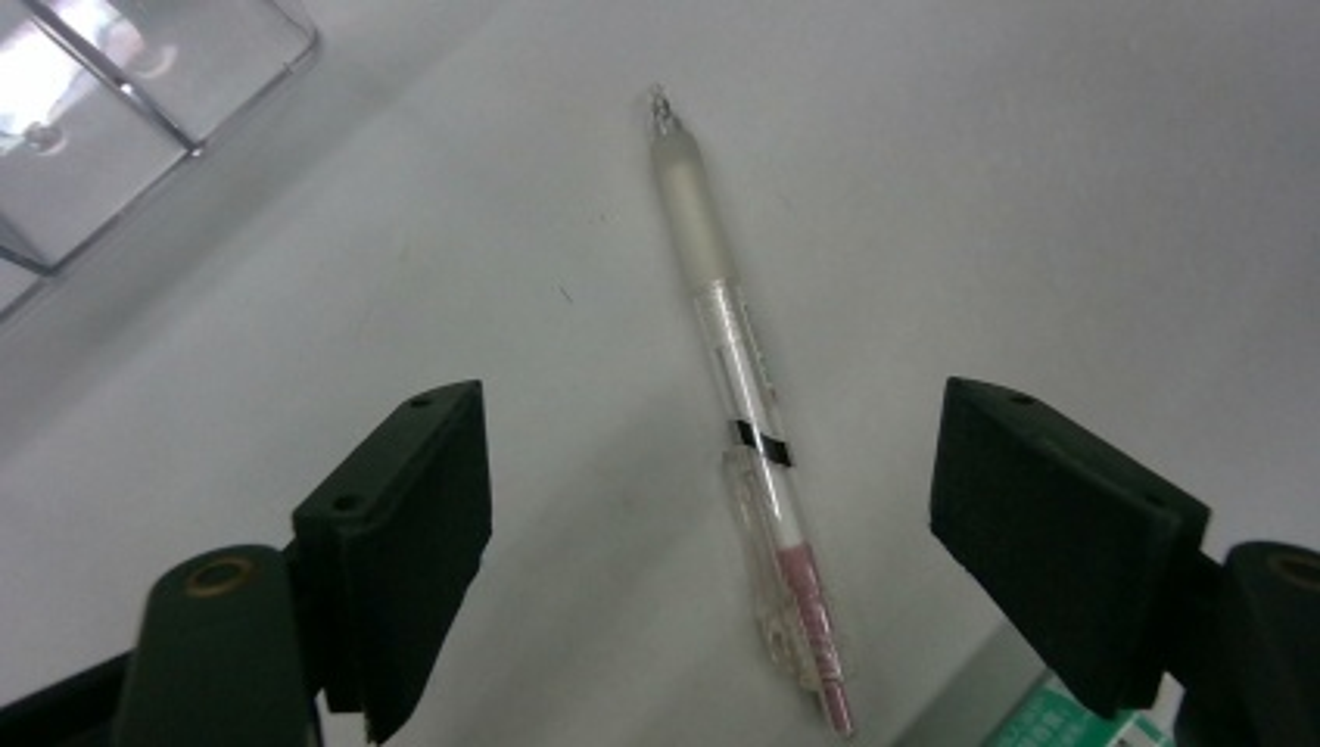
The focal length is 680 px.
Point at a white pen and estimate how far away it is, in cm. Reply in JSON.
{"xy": [795, 617], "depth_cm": 14.1}
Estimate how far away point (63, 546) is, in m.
0.138
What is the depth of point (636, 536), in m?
0.144
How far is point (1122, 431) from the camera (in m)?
0.155
